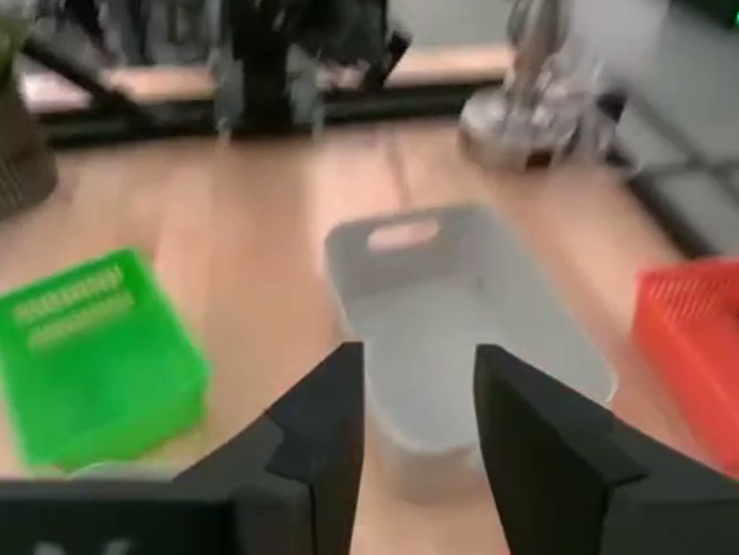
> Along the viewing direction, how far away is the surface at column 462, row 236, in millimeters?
around 465 mm
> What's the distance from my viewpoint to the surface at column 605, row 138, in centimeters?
around 60.5 cm
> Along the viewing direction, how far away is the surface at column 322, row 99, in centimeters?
around 65.6 cm
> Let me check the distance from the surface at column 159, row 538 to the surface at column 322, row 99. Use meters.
around 0.662 m
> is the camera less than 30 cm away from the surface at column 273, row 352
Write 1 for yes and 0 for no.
0
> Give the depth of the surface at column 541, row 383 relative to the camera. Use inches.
around 3.5 in
